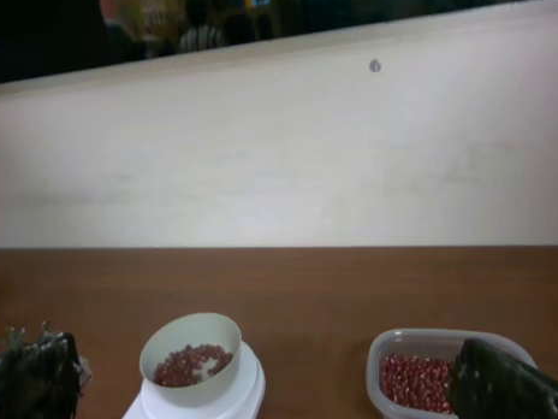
(1) Would you say pixel [69, 152] or pixel [481, 212] is farther from the camera?
Solution: Between pixel [69, 152] and pixel [481, 212], the object deeper in the scene is pixel [69, 152].
(2) Looking at this photo, what's the depth of pixel [111, 376]?
Solution: Along the camera's viewing axis, pixel [111, 376] is 54.3cm out.
(3) What is the range offset of pixel [126, 51] behind pixel [422, 390]?
Solution: In this image, pixel [126, 51] is behind pixel [422, 390] by roughly 32.6cm.
(4) Give me the depth of pixel [381, 396].
Solution: From the look of it, pixel [381, 396] is 37.5cm from the camera.
(5) Give me the range from the camera to pixel [219, 27].
Solution: In camera coordinates, pixel [219, 27] has a depth of 66.7cm.
